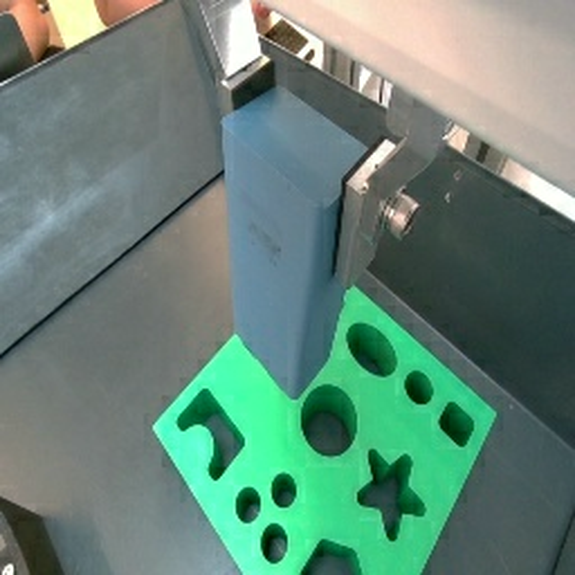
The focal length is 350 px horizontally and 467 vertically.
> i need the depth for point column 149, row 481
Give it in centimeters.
Approximately 35.5 centimetres.
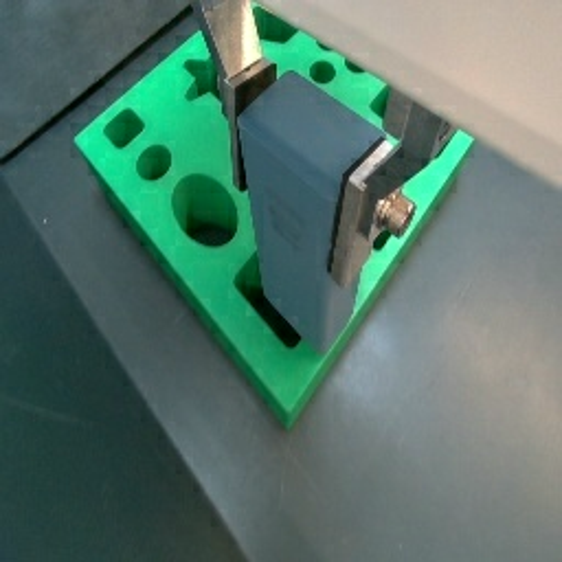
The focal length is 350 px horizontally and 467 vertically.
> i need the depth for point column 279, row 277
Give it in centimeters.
Approximately 17.9 centimetres.
